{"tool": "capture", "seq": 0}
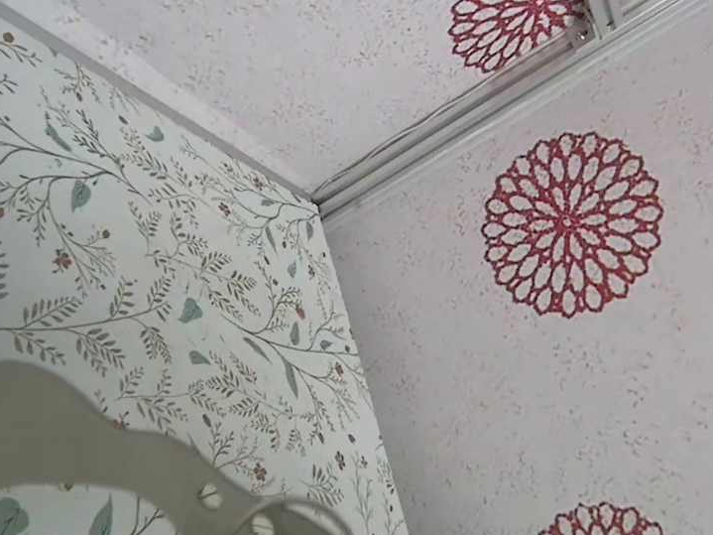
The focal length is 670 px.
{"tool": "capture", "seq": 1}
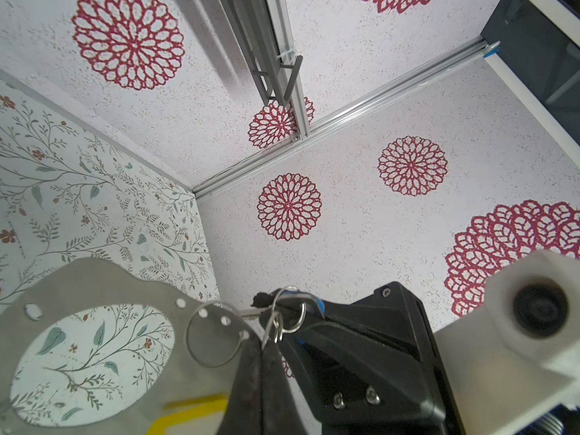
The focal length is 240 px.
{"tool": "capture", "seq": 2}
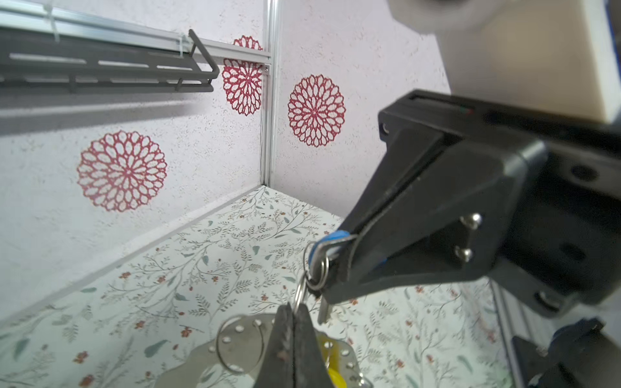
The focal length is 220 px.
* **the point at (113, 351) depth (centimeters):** 33.2
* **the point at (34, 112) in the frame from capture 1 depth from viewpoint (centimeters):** 32.8
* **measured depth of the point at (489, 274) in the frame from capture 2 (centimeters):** 10.3
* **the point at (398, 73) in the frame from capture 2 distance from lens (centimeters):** 55.2
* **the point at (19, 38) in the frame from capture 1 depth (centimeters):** 30.8
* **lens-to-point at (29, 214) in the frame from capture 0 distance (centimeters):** 45.6
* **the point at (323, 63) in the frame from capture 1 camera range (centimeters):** 59.8
